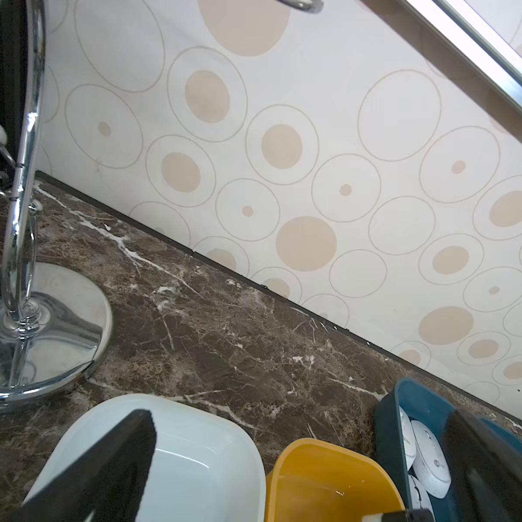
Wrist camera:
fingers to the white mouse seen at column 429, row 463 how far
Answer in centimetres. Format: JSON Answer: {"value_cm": 43.8}
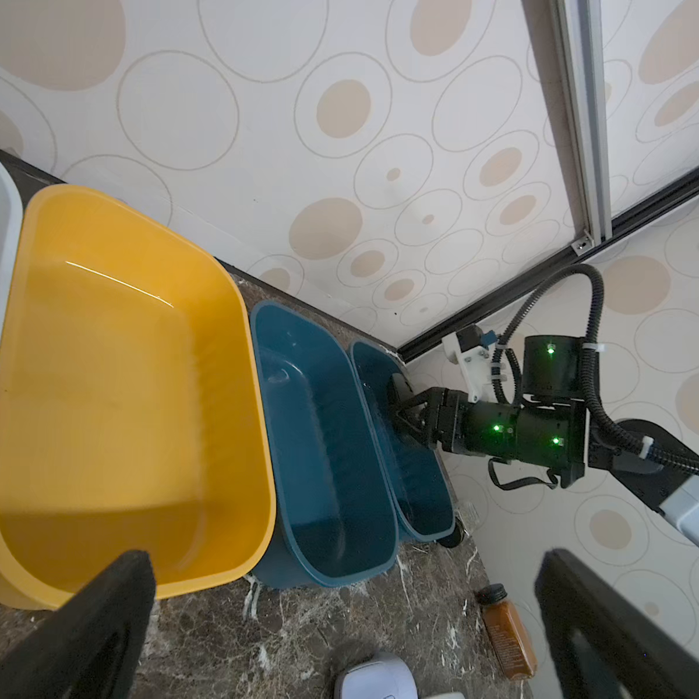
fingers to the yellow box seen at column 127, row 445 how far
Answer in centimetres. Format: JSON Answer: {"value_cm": 23.1}
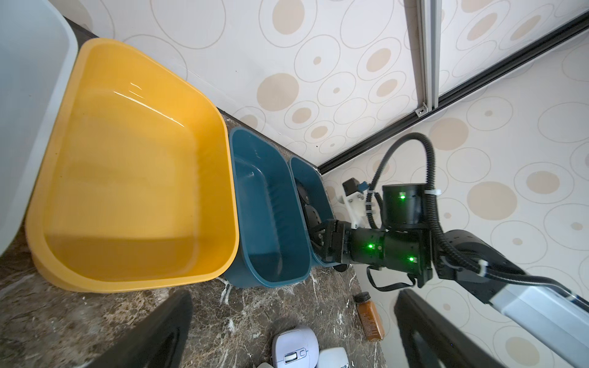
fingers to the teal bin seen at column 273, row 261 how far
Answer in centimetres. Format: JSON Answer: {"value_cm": 29.1}
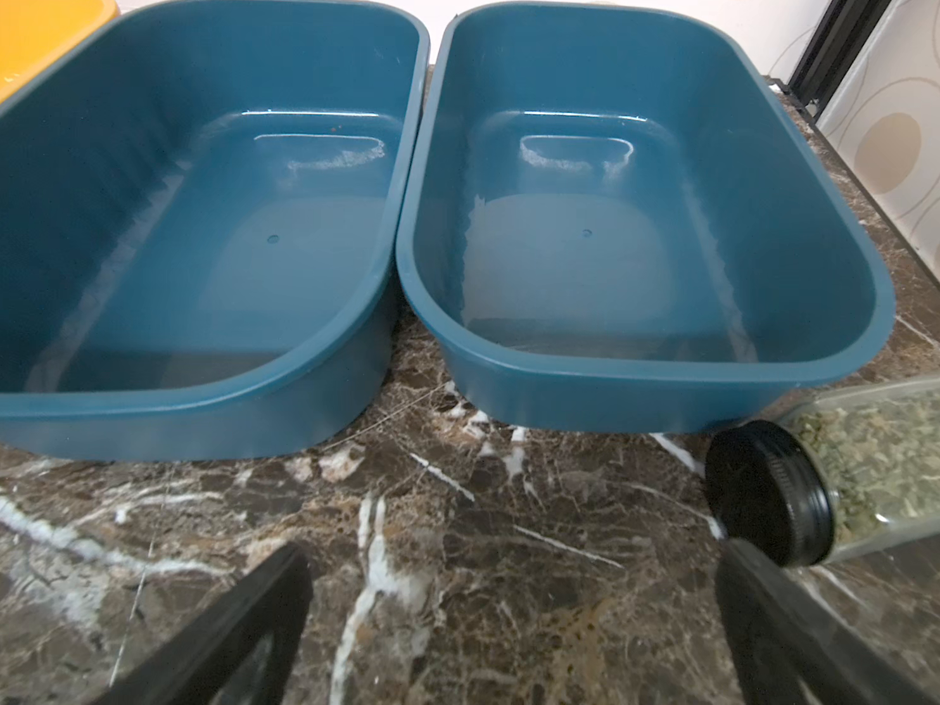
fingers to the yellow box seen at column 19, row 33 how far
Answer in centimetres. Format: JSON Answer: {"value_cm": 38.7}
